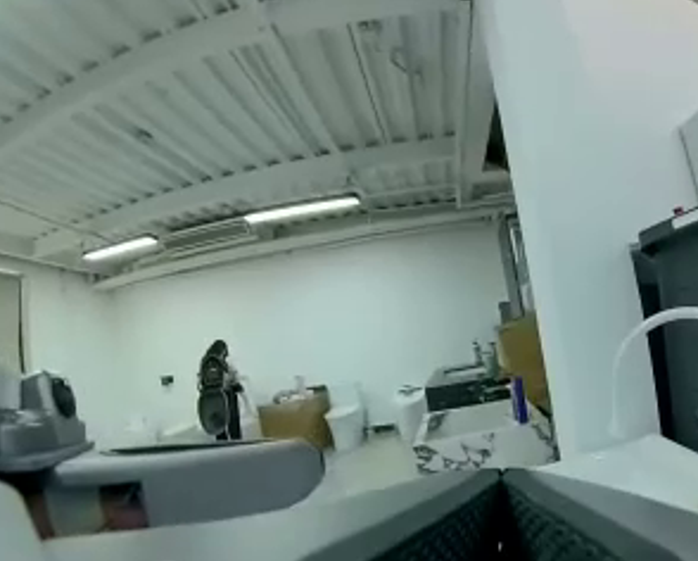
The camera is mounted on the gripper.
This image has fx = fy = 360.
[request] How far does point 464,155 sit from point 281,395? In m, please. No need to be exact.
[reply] about 3.40 m
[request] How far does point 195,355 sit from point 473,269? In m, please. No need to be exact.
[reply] about 3.81 m
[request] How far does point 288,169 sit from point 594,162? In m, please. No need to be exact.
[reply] about 3.09 m
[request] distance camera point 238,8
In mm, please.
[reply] about 1774 mm
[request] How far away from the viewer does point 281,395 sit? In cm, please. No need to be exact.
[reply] about 445 cm
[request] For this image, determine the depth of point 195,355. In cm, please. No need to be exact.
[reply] about 501 cm
